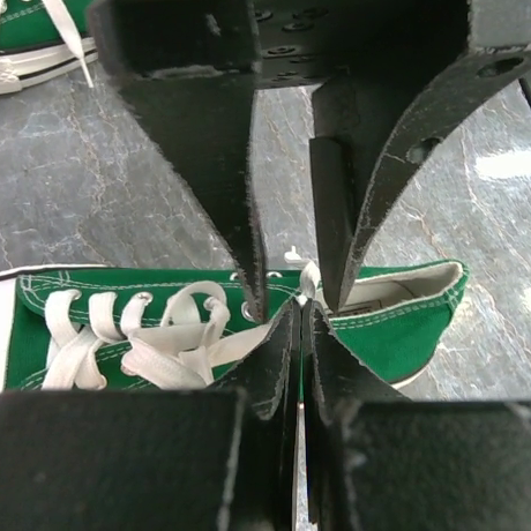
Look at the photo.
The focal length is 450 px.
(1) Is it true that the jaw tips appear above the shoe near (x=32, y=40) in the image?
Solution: No.
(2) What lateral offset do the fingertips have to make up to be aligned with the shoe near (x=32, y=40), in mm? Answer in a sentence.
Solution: The lateral move that lines the hand up with the shoe near (x=32, y=40) is 164 mm left.
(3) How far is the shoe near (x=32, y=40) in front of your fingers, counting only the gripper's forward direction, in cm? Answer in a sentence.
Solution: Projected onto the approach axis, the distance from the fingertips to the shoe near (x=32, y=40) comes to 19.2 cm.
